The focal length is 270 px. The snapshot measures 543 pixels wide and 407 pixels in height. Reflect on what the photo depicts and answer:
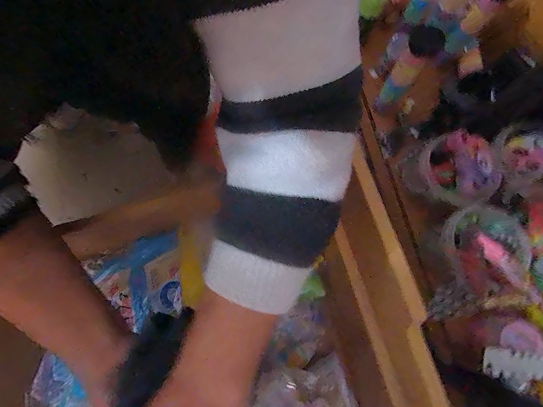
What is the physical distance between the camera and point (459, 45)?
22.77 inches

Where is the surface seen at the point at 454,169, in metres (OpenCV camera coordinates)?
(0.293, -0.055, 0.434)

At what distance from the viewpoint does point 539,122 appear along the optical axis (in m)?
0.502

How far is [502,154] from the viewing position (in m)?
0.447

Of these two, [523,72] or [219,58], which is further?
[523,72]

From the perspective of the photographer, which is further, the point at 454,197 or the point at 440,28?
the point at 440,28

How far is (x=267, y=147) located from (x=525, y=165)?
1.570 ft

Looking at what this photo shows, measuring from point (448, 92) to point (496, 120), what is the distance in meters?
0.124

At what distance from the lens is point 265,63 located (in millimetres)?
162

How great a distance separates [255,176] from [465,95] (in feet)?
2.181

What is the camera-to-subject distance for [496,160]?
17.80 inches

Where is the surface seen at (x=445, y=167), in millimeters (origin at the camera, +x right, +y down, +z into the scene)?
(279, -57, 435)

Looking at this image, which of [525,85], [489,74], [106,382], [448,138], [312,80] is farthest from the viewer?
[489,74]

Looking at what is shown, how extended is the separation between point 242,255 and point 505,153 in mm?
492

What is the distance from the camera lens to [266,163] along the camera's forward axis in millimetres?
188

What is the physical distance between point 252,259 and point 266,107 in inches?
4.10

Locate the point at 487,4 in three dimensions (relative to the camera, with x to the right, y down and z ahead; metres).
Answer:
(0.393, -0.361, 0.492)

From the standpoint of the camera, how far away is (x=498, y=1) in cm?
47.4

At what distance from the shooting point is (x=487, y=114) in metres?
0.583

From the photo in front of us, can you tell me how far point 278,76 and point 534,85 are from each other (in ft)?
1.839

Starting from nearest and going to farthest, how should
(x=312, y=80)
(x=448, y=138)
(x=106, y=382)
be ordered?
(x=312, y=80) → (x=106, y=382) → (x=448, y=138)

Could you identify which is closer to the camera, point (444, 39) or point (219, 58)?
point (219, 58)

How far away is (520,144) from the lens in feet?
1.449
